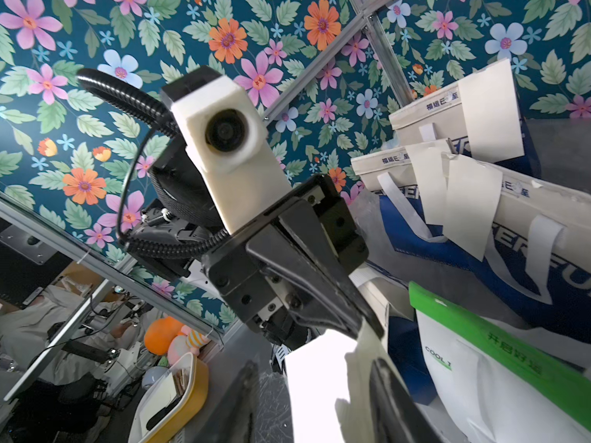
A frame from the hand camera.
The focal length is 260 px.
TCP to the white receipt at pixel (473, 190) along tool axis (centimetres)	25.1
left or right the white receipt at pixel (473, 190)	right
